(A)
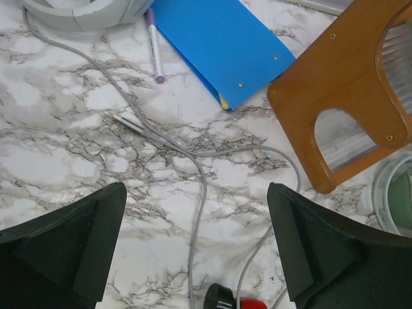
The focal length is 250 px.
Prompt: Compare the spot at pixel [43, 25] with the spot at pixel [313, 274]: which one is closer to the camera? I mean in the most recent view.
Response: I'd say the spot at pixel [313, 274].

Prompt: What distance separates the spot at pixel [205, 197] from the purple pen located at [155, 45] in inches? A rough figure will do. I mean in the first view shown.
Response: Roughly 9 inches in a straight line.

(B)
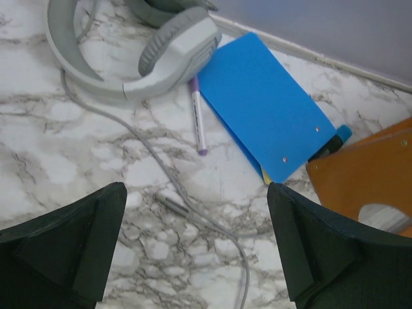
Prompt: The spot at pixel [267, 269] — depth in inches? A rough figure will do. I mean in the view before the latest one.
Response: Roughly 14 inches from the viewpoint.

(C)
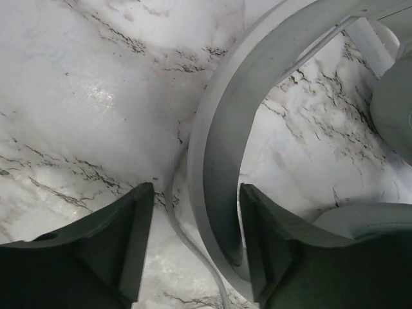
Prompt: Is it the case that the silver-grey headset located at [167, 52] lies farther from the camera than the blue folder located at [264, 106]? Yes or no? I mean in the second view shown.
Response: No.

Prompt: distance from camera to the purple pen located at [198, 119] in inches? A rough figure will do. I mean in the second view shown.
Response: The camera is 14 inches from the purple pen located at [198, 119].

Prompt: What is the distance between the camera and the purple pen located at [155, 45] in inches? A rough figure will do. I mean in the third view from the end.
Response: 15 inches.

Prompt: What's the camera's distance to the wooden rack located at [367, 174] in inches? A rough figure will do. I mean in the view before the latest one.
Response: I'd say 12 inches.

